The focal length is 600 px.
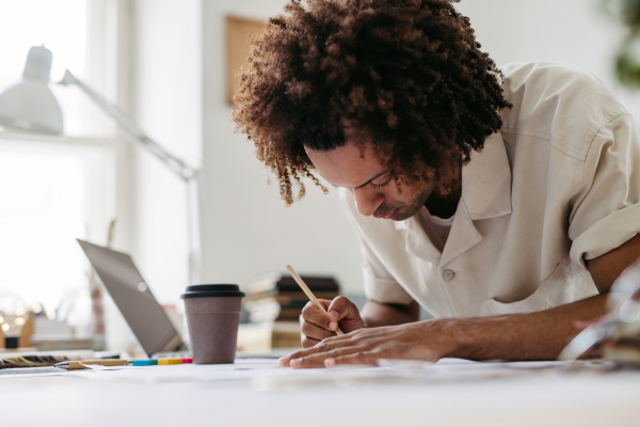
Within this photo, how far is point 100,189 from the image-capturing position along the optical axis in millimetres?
3234

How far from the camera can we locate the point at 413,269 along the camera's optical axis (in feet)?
4.44

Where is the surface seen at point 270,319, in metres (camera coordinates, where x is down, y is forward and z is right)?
(0.43, 2.40, -0.20)

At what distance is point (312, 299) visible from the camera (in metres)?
1.06

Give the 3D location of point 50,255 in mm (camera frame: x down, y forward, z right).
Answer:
(213, 3023, -1363)

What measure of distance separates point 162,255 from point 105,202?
0.54 metres

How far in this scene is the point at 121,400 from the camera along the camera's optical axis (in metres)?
0.42

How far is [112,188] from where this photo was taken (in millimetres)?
3221

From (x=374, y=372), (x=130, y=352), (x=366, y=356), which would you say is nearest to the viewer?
(x=374, y=372)

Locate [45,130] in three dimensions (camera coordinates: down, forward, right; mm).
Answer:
(-232, 1675, -770)

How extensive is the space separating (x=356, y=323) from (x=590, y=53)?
1786 millimetres

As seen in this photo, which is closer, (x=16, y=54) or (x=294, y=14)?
(x=294, y=14)

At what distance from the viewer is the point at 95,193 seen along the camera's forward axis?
3.22 m

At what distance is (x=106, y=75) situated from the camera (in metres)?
3.28

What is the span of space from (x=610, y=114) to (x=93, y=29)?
2.99 meters

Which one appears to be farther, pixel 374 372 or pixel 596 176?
pixel 596 176

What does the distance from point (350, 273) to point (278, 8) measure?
140cm

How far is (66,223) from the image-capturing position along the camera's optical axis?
10.2ft

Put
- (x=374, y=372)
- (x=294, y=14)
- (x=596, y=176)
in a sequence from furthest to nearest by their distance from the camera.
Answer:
(x=294, y=14) → (x=596, y=176) → (x=374, y=372)

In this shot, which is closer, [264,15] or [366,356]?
[366,356]

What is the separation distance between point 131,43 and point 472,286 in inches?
108

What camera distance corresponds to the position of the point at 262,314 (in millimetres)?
2480

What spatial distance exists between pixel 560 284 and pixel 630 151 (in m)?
0.28
